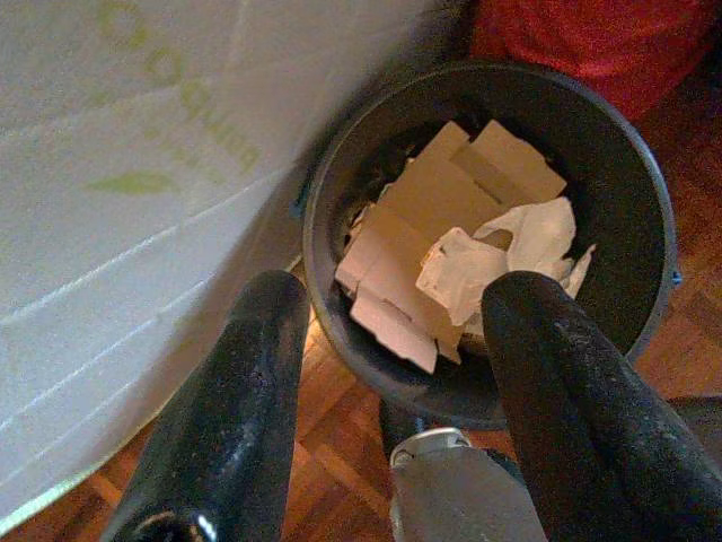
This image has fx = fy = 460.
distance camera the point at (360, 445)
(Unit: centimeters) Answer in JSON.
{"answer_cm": 61.6}
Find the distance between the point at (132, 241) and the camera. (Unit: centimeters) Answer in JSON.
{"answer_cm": 27.0}
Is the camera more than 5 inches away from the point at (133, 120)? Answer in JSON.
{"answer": true}
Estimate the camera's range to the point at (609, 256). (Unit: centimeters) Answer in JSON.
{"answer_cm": 42.0}
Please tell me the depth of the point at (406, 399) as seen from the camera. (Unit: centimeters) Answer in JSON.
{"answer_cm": 36.8}
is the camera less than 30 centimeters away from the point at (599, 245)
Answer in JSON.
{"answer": false}
